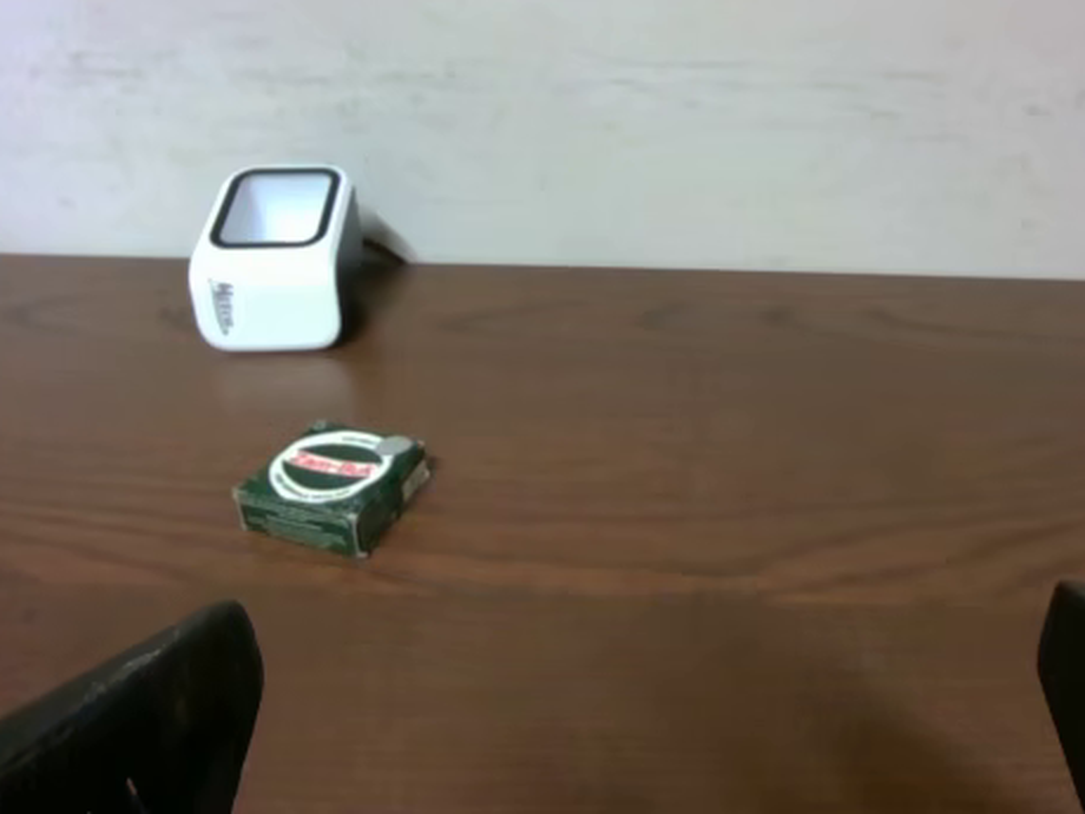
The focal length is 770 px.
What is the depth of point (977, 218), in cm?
58.9
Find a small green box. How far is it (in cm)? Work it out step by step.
Pixel: (326, 496)
Edge pixels: (264, 467), (406, 504)
Size in pixels = √((406 - 264)² + (504 - 467)²) = 147 px
Real size ≈ 6.4 cm
Depth = focal length × real size / size in pixels = 770 × 6.4 / 147 = 33.5 cm
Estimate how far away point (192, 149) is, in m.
0.574
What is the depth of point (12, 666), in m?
0.281
